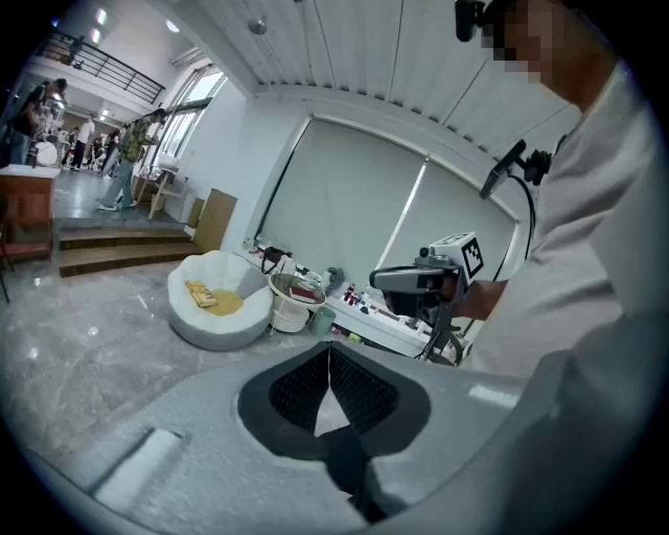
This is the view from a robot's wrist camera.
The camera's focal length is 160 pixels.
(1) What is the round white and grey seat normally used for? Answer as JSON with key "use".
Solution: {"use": "sitting"}
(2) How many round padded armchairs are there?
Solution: Just one
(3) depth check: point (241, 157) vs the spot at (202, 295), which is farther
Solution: point (241, 157)
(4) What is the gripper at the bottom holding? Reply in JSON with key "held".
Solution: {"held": null}
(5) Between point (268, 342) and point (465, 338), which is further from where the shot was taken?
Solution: point (465, 338)
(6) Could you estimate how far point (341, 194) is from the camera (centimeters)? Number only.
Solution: 190
